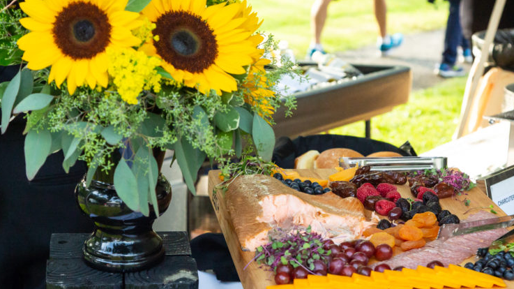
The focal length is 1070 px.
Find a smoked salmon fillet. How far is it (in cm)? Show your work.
Position in the image: (291, 211)
Opposite edges: (226, 203), (376, 220)
Size in the image = √((376 − 226)² + (220 − 203)²) = 151 px
Actual size ≈ 22.1 cm
Depth = focal length × actual size / size in the image = 1070 × 22.1 / 151 = 156.6 cm
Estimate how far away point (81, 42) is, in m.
1.268
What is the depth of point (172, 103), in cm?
130.5
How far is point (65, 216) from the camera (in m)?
2.053
